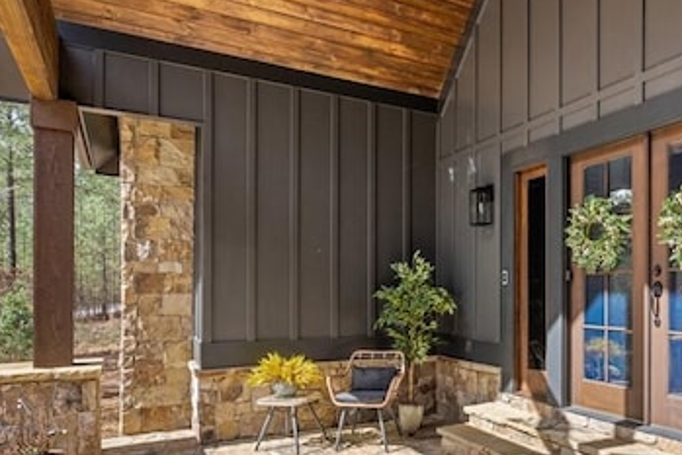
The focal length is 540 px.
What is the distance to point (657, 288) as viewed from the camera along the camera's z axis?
11.0ft

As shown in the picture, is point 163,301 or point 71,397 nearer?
point 71,397

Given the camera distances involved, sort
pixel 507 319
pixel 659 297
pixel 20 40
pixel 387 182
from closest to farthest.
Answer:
pixel 659 297 → pixel 20 40 → pixel 507 319 → pixel 387 182

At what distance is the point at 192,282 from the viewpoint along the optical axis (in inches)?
238

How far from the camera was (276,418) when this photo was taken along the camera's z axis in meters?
5.47

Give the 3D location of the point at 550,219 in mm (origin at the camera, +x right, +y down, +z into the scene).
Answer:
(1751, -70, 4317)

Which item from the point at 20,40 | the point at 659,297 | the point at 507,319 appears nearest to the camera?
the point at 659,297

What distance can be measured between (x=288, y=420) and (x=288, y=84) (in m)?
3.37

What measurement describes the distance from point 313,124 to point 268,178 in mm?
743

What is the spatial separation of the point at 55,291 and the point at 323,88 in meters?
3.05

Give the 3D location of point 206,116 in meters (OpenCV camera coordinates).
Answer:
(-1.19, -1.00, 5.56)

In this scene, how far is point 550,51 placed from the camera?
4.55 meters

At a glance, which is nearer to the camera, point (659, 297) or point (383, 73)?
point (659, 297)

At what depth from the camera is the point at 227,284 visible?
543cm

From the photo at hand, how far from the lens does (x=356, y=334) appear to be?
18.8 feet

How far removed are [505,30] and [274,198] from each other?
276 cm

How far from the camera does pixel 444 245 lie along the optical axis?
19.4 ft

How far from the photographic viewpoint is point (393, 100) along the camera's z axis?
20.1 ft

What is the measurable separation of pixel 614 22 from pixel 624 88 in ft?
1.70

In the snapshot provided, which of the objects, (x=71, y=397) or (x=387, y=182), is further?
(x=387, y=182)

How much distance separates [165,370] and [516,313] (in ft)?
12.2

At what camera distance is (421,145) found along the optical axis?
619cm

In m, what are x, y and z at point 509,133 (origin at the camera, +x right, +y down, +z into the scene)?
(1.58, -0.87, 4.98)
